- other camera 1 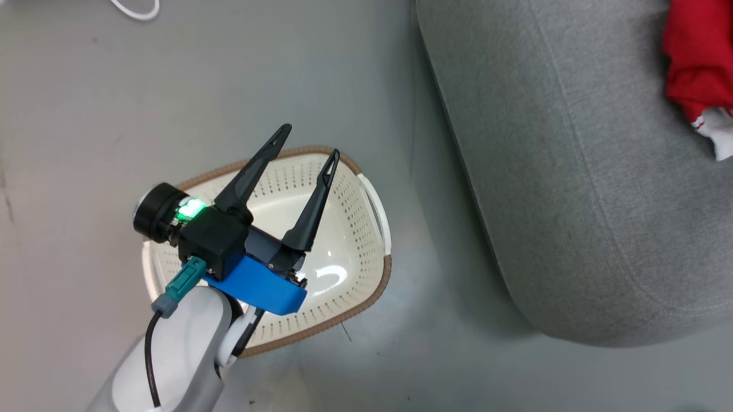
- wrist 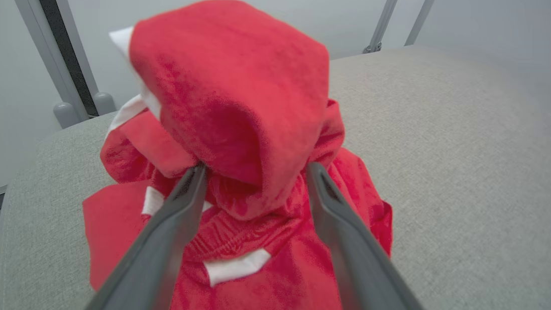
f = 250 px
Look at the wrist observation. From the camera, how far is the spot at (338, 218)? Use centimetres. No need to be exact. Its depth is about 8 centimetres.
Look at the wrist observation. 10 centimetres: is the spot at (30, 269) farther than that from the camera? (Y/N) Y.
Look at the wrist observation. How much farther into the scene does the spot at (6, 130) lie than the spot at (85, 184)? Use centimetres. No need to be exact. 22 centimetres, approximately.
